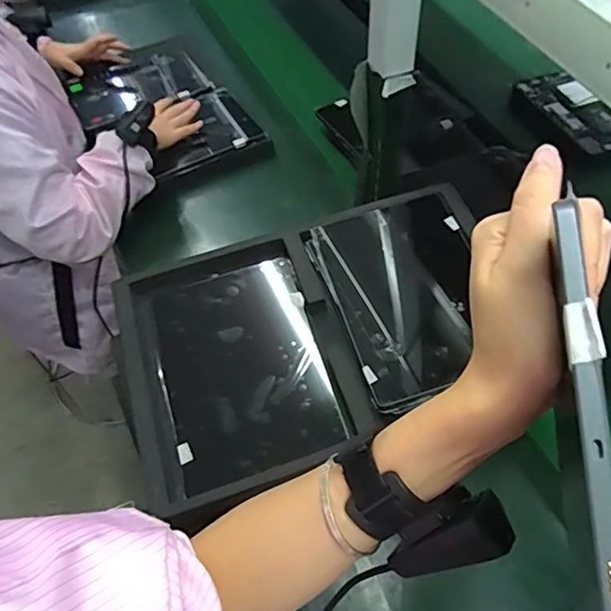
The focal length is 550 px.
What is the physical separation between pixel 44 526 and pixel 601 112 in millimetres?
1220

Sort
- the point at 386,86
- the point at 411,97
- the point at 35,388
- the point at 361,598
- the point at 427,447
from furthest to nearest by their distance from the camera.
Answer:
1. the point at 35,388
2. the point at 411,97
3. the point at 386,86
4. the point at 361,598
5. the point at 427,447

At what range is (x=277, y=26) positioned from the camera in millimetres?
1979

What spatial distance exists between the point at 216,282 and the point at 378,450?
0.447 meters

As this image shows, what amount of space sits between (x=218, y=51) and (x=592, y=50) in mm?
1021

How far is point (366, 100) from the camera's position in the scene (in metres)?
0.703

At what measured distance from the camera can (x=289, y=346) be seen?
0.613 metres

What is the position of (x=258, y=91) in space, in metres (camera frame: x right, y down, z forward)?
(-0.099, -0.482, 1.339)

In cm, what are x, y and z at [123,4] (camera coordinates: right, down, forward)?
(-42.7, -71.4, 146.7)

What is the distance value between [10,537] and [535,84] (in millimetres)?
1225

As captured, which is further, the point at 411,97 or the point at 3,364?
the point at 3,364

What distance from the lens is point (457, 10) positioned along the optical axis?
1.250 meters

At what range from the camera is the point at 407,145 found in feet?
3.097

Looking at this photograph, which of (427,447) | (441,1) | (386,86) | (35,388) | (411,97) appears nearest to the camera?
(427,447)

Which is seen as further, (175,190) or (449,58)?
(449,58)

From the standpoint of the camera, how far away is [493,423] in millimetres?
233

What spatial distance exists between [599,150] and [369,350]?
2.461 ft

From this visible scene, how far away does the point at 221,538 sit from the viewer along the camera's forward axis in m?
0.312

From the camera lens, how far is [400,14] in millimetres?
626

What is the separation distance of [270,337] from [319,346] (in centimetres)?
5.8

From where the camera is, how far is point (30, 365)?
176.7 cm

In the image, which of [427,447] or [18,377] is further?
[18,377]

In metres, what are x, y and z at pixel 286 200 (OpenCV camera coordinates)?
(-0.030, -0.185, 1.025)
